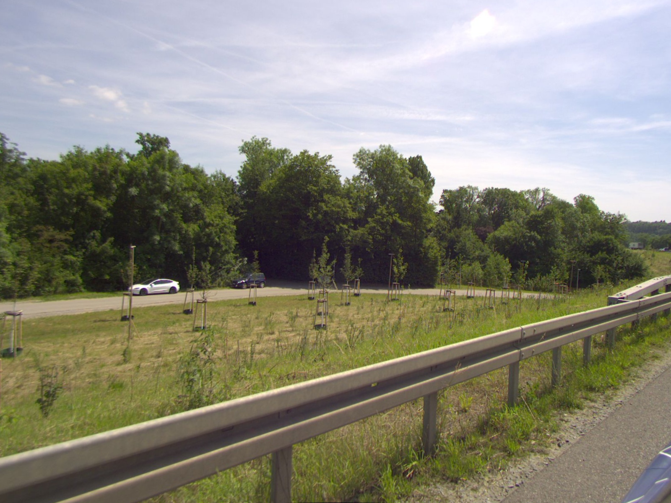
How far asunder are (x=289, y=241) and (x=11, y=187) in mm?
31484

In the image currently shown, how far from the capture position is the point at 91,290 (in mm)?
38976

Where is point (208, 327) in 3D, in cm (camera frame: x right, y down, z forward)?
(-750, 429, 2461)

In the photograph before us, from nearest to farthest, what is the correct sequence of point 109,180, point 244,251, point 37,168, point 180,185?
point 109,180, point 180,185, point 37,168, point 244,251

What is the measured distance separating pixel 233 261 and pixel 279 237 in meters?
8.32

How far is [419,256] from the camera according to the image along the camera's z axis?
59.4 m

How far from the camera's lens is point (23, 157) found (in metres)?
43.5

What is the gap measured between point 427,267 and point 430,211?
7885 millimetres

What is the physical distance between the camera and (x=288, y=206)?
53.1 m

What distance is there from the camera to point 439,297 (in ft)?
149

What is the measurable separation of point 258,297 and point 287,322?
15619mm

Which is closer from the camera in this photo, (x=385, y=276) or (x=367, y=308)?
(x=367, y=308)

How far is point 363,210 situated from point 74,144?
114 ft

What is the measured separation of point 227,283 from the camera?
1899 inches

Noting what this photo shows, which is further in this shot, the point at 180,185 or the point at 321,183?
the point at 321,183

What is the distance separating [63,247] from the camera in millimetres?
37337

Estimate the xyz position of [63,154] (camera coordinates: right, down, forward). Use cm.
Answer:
(-2539, -876, 3896)

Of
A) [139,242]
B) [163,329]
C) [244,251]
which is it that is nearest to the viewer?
[163,329]

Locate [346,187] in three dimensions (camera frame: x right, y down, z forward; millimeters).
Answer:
(1525, -8471, 56791)

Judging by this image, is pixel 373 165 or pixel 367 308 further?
pixel 373 165

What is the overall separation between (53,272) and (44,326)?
484 inches

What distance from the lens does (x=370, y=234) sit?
59883 millimetres

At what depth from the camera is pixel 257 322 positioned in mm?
26698
